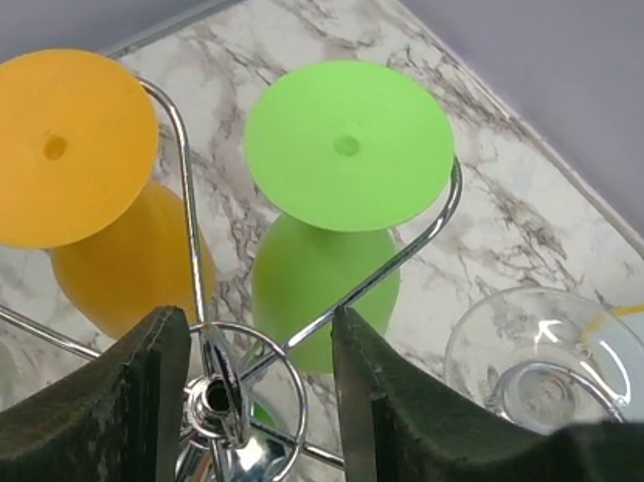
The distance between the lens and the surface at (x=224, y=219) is 57 centimeters.
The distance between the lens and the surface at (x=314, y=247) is 26 centimeters.
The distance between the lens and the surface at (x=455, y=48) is 71 centimeters.
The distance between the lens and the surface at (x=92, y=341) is 50 centimeters.
